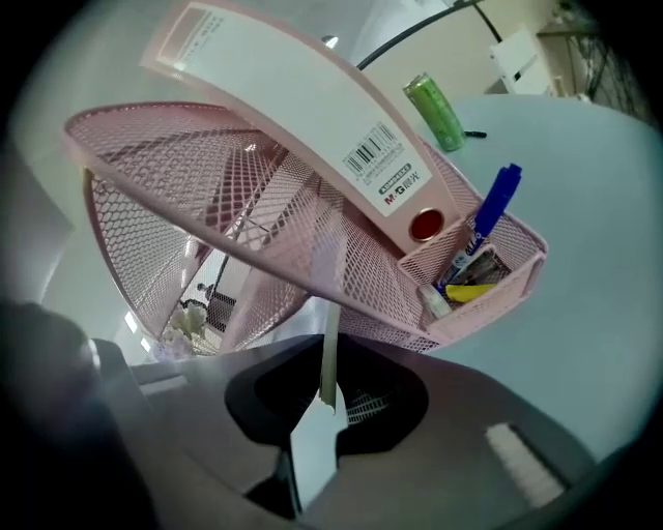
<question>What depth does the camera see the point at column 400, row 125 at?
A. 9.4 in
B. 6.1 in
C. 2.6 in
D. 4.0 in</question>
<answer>C</answer>
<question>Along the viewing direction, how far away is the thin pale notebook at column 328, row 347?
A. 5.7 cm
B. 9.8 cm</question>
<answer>B</answer>
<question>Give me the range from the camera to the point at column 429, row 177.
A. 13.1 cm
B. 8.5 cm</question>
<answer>B</answer>
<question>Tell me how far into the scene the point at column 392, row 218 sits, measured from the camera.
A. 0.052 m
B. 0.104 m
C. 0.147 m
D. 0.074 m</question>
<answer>B</answer>
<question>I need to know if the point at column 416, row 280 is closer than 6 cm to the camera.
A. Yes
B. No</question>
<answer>B</answer>
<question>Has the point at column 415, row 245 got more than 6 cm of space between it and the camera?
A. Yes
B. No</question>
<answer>A</answer>
